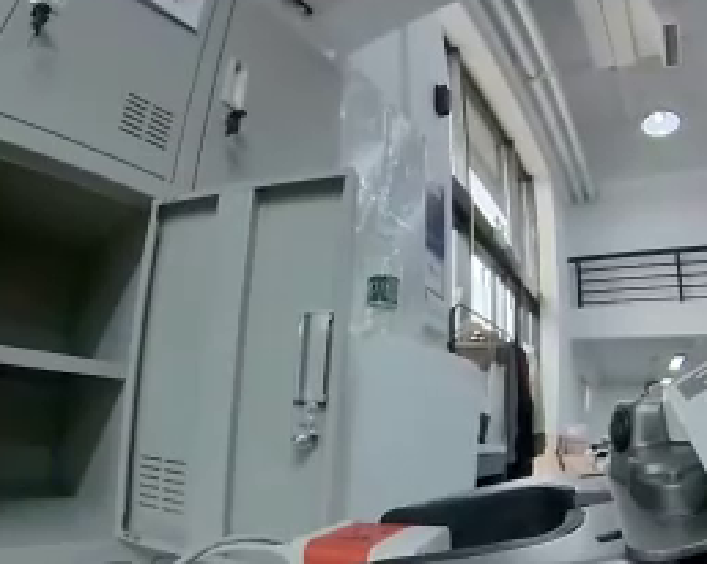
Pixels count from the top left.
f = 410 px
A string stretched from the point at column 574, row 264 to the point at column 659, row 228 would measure 1.422 meters.
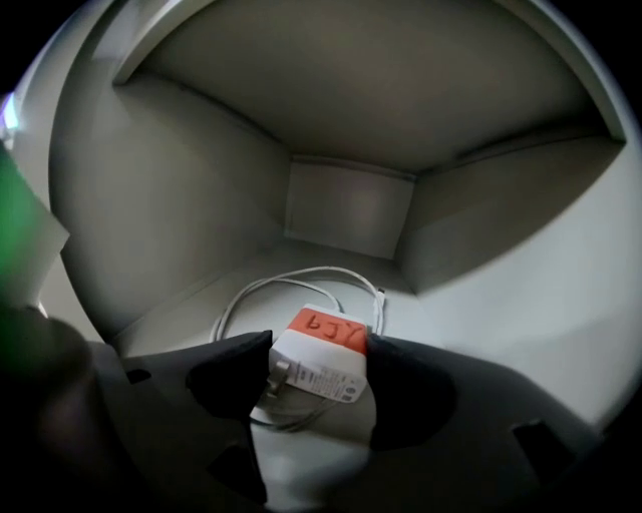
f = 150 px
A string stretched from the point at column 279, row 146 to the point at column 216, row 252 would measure 0.237 meters.
